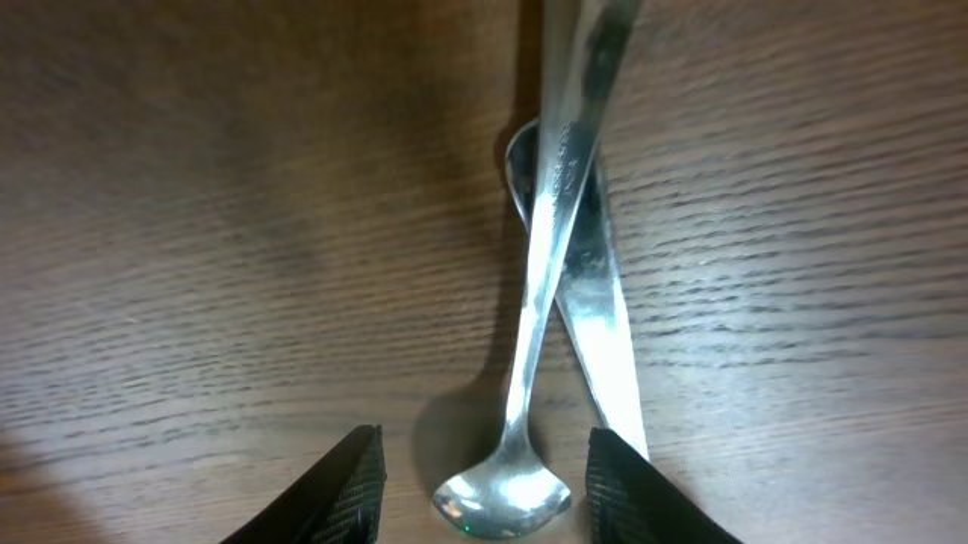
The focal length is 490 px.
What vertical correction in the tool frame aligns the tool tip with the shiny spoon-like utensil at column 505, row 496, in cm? Down by 5.9 centimeters
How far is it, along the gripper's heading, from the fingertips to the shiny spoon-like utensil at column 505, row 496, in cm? 4.0 centimeters
